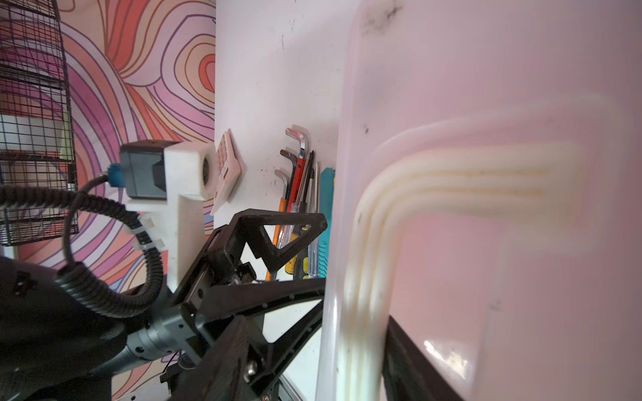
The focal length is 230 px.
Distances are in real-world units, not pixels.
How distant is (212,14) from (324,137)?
579 millimetres

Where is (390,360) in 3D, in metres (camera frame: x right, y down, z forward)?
(0.029, 0.054, 0.080)

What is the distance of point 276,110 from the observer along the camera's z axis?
364 mm

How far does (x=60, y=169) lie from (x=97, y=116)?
151 millimetres

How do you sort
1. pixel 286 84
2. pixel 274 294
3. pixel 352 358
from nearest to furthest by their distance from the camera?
1. pixel 352 358
2. pixel 274 294
3. pixel 286 84

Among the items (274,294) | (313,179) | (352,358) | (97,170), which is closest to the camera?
(352,358)

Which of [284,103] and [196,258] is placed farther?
[284,103]

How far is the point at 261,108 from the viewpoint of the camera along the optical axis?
401 millimetres

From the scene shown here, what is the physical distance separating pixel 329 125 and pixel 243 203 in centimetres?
26.8

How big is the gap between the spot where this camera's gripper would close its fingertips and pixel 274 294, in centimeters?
3.4

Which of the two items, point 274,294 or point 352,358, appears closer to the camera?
point 352,358

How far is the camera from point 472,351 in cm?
16.7

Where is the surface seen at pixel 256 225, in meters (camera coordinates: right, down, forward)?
(-0.048, 0.023, 0.212)

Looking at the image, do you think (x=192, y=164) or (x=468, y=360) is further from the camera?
(x=468, y=360)

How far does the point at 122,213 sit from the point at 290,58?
29.1cm

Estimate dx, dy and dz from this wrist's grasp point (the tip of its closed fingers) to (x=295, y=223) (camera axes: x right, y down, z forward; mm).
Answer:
(-11, -30, 115)

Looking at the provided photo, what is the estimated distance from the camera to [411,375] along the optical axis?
6.4 centimetres

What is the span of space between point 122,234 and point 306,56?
0.571 m

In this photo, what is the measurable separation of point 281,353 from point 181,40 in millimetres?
705

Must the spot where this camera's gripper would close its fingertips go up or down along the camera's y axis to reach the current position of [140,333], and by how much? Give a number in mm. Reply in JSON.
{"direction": "down", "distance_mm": 36}

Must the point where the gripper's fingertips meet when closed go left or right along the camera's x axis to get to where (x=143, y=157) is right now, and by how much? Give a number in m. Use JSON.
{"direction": "left", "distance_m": 0.091}

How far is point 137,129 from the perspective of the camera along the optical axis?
53.7 centimetres

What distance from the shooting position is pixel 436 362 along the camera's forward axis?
18.5cm

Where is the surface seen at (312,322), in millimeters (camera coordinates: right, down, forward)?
(2, 69, 134)

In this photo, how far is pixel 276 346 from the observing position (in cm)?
13.8

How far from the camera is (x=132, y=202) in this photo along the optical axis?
0.441 ft

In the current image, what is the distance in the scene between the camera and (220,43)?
0.538m
